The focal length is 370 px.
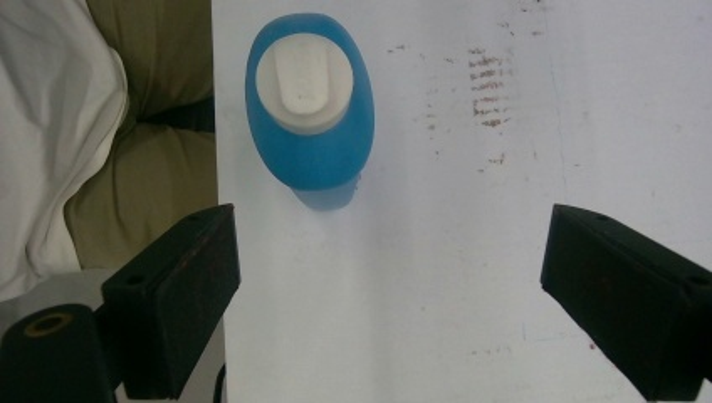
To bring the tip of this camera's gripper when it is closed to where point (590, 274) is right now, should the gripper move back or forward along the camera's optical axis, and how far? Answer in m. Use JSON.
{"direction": "back", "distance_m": 0.030}

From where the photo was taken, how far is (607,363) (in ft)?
1.012

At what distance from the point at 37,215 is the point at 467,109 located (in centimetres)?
40.9

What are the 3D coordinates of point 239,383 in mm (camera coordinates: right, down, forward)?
(-93, 147, 292)

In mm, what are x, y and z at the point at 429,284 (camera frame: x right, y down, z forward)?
(62, 70, 306)

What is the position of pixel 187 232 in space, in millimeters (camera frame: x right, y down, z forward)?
(-37, 7, 80)

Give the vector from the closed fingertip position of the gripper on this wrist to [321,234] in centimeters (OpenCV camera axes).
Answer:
(-3.7, 2.1, 19.2)

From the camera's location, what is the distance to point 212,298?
8.2 cm

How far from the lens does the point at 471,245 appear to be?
1.019 feet

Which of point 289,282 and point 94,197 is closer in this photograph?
point 289,282

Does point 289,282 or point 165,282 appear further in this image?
point 289,282

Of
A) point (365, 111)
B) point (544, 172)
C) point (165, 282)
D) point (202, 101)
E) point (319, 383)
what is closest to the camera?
point (165, 282)

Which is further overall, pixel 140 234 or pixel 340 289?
pixel 140 234

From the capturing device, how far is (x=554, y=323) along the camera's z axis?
12.16 inches

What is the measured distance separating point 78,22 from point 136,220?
0.209 m

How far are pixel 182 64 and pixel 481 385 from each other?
465mm

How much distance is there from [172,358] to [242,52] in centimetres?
30.0

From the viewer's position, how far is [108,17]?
0.386 meters

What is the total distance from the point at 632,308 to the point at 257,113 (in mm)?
127

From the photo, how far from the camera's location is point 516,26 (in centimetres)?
32.8

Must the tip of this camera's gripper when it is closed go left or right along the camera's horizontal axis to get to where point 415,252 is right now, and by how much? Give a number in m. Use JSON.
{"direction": "right", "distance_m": 0.042}

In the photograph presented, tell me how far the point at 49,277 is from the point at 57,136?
0.149 m

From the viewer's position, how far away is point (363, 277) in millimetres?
304

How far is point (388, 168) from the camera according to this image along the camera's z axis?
31.2cm

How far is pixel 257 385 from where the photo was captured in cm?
29.2

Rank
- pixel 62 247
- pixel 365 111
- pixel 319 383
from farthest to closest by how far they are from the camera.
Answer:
1. pixel 62 247
2. pixel 319 383
3. pixel 365 111

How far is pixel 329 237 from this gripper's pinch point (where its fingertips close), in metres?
0.196
